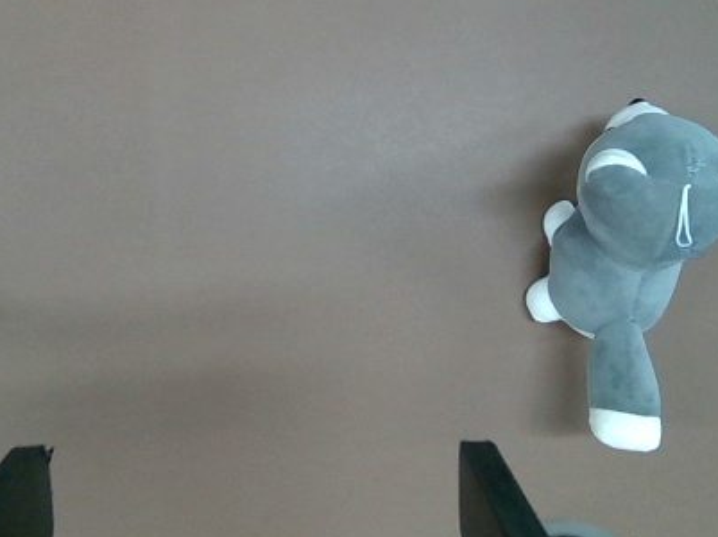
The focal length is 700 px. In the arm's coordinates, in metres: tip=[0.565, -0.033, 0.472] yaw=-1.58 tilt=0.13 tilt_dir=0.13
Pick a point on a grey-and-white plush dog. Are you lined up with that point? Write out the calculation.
Grey-and-white plush dog: pixel (661, 190)
Spot straight below the gripper: (296, 275)
Gap right in the picture ≈ 0.264 m
Gap up in the picture ≈ 0.068 m
Picture right, in the arm's axes = (cos(yaw), sin(yaw)) = (cos(-1.58), sin(-1.58)) = (-0.009, -1.000)
Picture up, in the arm's axes = (-sin(yaw), cos(yaw)) = (1.000, -0.009)
Move = gap right · picture right + gap up · picture up = 0.264 · (-0.009, -1.000) + 0.068 · (1.000, -0.009) = (0.066, -0.265) m
Target = tip + move = (0.565, -0.033) + (0.066, -0.265) = (0.631, -0.298) m
Distance to move = √(0.066² + (-0.265)²) = 0.273 m
Lined up (within 0.02 m)? 0.273 ≥ 0.02, so no
